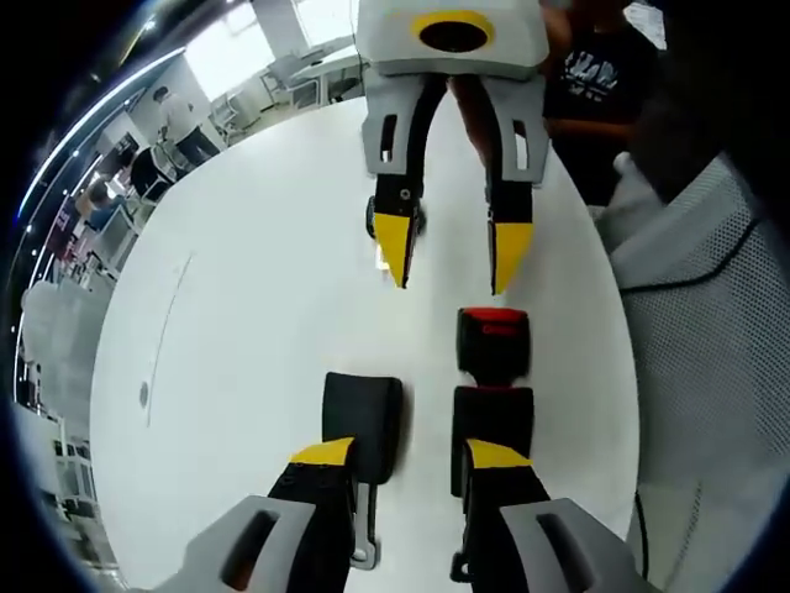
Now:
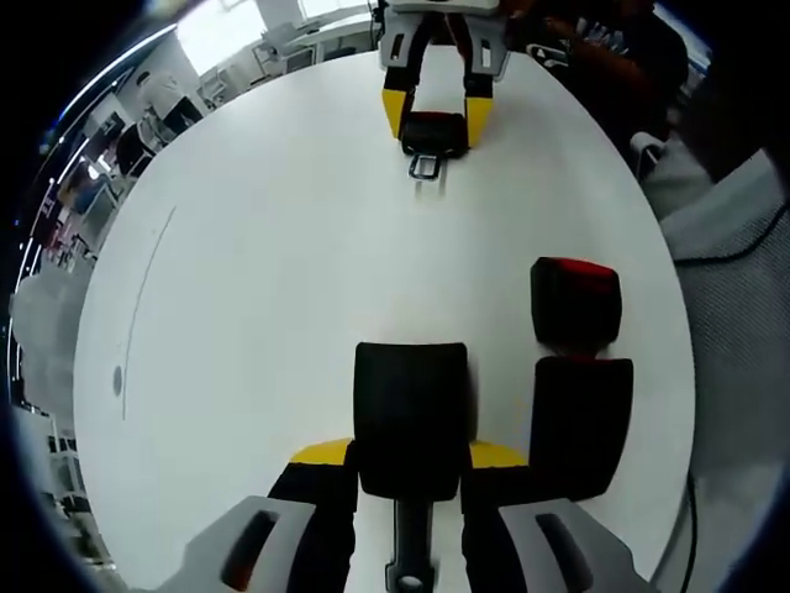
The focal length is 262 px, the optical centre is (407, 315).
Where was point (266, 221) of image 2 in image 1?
[270, 267]
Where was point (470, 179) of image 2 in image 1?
[430, 236]
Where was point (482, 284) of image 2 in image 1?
[425, 327]
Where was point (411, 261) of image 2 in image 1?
[374, 308]
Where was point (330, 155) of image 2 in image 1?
[322, 210]
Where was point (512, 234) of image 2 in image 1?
[458, 284]
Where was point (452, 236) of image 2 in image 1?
[407, 287]
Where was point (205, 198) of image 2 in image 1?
[222, 237]
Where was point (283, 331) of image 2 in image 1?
[279, 356]
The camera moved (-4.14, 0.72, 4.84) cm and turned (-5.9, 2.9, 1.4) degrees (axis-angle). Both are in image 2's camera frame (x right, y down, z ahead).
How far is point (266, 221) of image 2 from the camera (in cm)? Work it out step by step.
Match in image 1: (270, 267)
Lens distortion: too large to triangulate
Estimated depth: about 19.5 cm
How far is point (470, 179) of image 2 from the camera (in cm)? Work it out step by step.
Match in image 1: (430, 236)
Lens distortion: too large to triangulate
Estimated depth: about 18.1 cm
